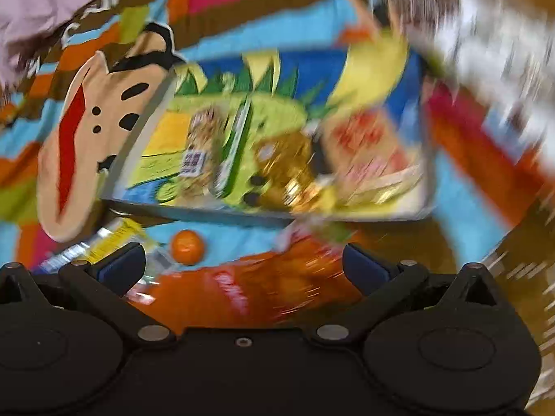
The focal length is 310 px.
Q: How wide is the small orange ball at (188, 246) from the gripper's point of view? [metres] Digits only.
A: 0.034
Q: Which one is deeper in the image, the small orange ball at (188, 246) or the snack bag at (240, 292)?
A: small orange ball
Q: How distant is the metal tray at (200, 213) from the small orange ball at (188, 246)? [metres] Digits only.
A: 0.034
